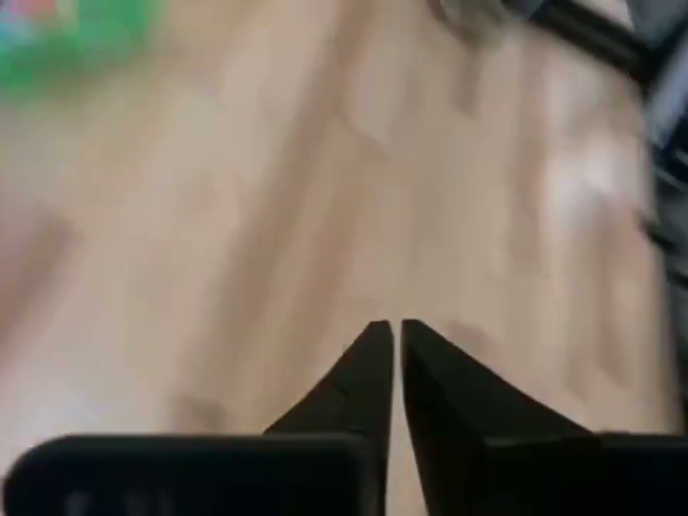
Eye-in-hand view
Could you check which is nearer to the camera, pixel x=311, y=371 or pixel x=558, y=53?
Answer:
It looks like pixel x=311, y=371 is nearer.
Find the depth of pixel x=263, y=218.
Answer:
About 0.353 m from the camera.
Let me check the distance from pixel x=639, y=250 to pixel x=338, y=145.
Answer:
Estimated: 0.335 m.
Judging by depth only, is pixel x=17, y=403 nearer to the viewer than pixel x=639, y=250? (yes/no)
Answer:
yes
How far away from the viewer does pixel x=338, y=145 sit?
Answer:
It's 0.406 m away.
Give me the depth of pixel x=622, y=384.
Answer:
Estimated at 0.394 m.
